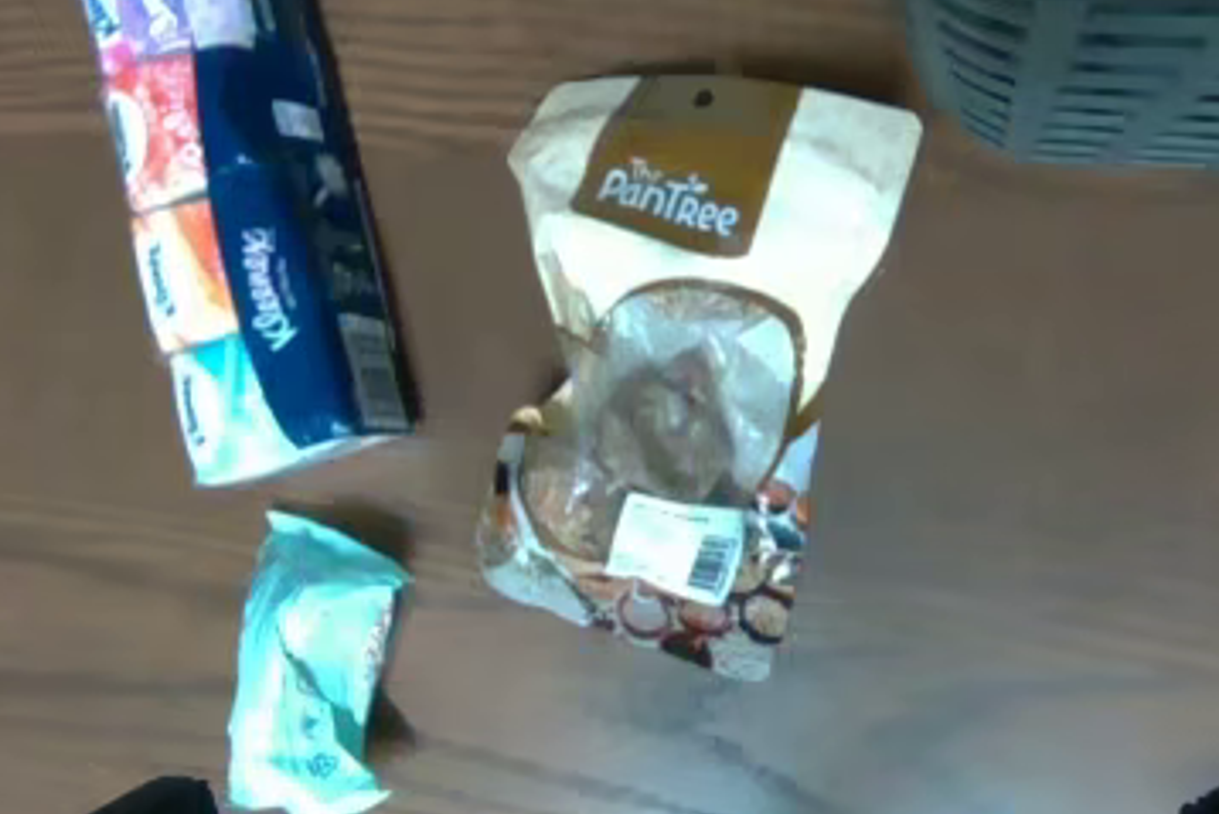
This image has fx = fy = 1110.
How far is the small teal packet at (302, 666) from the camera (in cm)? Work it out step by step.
True span ~ 5.5 cm
Endpoints: (238, 660), (381, 674)
Span in the image = sqrt((381 - 238)**2 + (674 - 660)**2) = 144 px
Distance = focal length * true span / span in the image = 1110 * 5.5 / 144 = 42.4 cm
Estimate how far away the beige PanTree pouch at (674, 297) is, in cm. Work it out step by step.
True span ~ 20.9 cm
Endpoints: (586, 626), (733, 80)
Span in the image = sqrt((733 - 586)**2 + (626 - 80)**2) = 565 px
Distance = focal length * true span / span in the image = 1110 * 20.9 / 565 = 41.1 cm
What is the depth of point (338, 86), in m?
0.468
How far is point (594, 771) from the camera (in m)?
0.450
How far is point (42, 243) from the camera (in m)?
0.496
